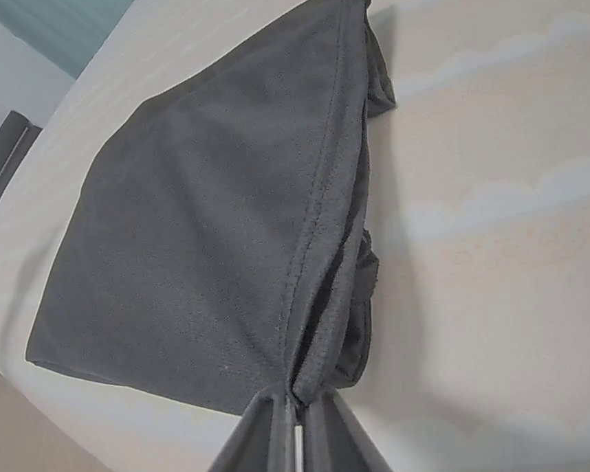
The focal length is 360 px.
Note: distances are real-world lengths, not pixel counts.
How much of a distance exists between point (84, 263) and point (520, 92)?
27.6 cm

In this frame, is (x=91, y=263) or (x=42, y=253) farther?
(x=42, y=253)

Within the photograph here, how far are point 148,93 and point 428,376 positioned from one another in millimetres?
426

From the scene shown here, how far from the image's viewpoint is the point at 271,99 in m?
0.18

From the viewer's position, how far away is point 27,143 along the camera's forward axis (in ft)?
6.54

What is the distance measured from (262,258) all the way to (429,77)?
0.12 meters

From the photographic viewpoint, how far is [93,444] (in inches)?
7.54

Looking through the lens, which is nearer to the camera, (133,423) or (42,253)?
(133,423)

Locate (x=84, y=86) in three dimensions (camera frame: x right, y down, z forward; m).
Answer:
(-0.544, -0.377, 0.786)

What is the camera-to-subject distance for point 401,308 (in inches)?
4.72

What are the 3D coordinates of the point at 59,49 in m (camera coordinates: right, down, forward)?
(-1.634, -1.258, 1.973)

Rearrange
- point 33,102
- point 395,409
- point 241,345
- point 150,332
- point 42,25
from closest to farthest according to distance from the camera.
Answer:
point 395,409 → point 241,345 → point 150,332 → point 42,25 → point 33,102

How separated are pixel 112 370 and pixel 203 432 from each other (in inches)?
2.52

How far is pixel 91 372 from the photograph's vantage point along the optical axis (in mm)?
181

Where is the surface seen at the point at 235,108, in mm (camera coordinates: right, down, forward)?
(-33, -71, 191)

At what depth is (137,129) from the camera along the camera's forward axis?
26.8 centimetres

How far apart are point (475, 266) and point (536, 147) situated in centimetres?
5.1

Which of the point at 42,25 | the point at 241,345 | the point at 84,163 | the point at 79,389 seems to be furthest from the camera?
the point at 42,25

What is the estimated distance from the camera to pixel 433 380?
0.10m

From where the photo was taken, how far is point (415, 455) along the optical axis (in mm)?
96

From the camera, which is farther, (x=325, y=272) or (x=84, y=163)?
(x=84, y=163)

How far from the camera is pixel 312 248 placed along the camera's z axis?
123 millimetres

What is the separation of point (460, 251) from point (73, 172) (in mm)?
507
